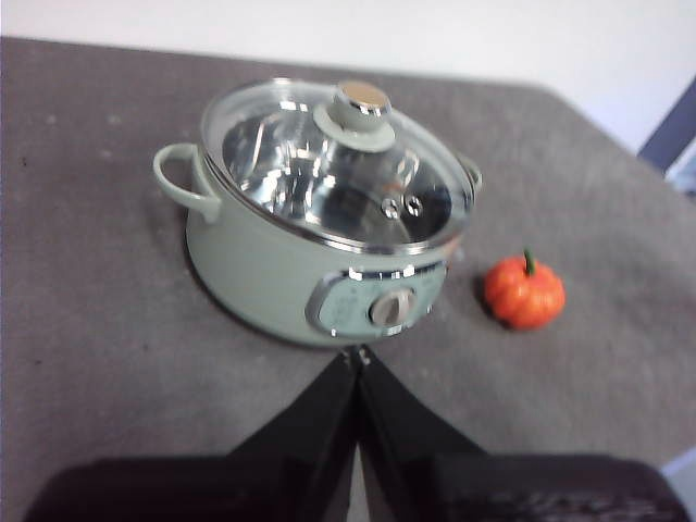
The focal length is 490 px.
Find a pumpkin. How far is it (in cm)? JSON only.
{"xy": [525, 294], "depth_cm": 50.7}
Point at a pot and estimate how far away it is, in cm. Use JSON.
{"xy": [272, 272], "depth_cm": 37.0}
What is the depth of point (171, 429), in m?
0.363
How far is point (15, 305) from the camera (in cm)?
39.6
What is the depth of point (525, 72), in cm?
116.4
